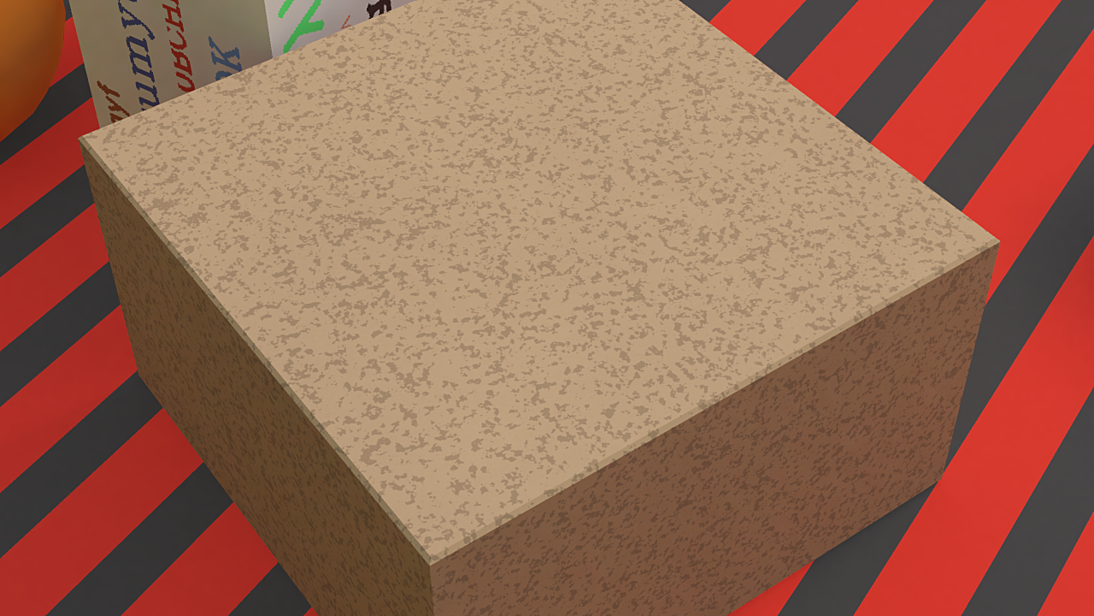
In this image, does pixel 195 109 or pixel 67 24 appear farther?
pixel 67 24

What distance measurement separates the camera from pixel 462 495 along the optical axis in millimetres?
279

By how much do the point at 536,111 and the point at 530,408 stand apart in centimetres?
8.1

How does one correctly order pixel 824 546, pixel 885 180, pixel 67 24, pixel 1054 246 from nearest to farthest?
pixel 885 180 → pixel 824 546 → pixel 1054 246 → pixel 67 24

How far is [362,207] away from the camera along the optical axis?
0.33 metres

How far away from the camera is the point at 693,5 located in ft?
1.63

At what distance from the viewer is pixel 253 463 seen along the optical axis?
1.110ft

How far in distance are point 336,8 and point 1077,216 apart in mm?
193

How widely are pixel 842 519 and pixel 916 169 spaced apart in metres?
0.13

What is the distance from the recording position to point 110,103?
1.358 ft

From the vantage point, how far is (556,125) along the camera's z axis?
34.6 cm

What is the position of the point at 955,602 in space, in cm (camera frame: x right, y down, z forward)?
(8.3, 6.0, 35.0)

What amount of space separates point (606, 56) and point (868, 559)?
11.9cm

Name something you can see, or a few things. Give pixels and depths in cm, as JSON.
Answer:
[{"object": "box", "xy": [538, 310], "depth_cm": 30.9}]

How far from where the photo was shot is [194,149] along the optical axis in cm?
34.1

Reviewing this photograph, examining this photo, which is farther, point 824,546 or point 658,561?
point 824,546

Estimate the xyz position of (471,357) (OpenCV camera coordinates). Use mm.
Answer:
(-13, 9, 301)

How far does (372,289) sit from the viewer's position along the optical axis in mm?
313
